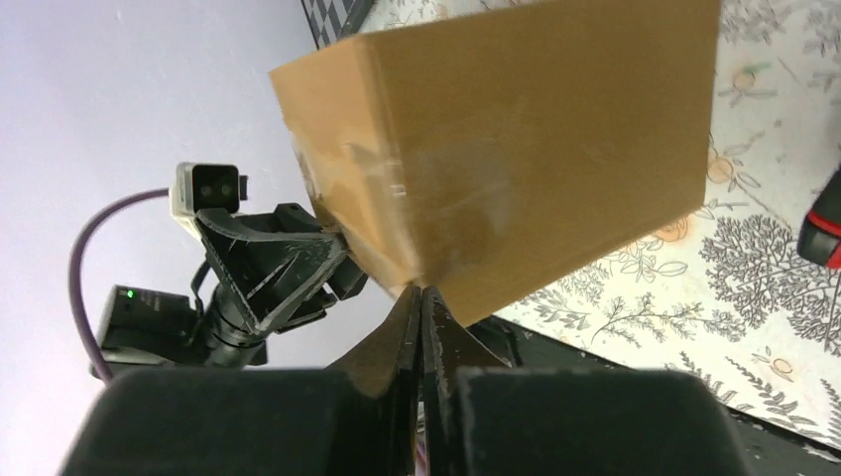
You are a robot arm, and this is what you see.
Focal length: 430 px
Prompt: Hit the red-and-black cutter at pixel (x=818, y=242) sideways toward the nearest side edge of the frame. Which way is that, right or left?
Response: Right

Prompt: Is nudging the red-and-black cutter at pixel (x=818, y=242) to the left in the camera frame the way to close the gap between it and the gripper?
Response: Yes

